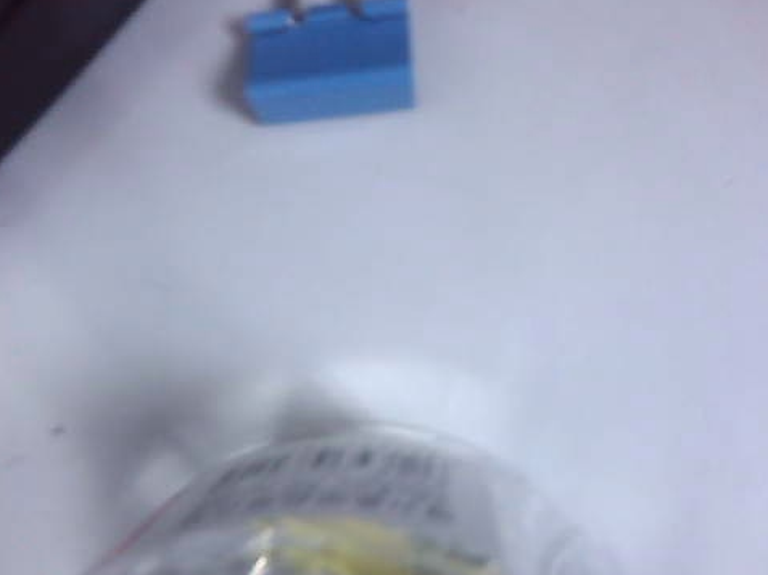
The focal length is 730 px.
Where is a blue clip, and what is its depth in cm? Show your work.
Pixel: (334, 62)
Edges: (250, 69), (409, 51)
Span in the image = sqrt((409 - 250)^2 + (69 - 51)^2) = 160 px
Actual span: about 2.4 cm
Distance = focal length * actual span / span in the image = 730 * 2.4 / 160 = 10.9 cm
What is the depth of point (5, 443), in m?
0.13
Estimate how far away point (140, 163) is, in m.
0.12
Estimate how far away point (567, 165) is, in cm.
11.8
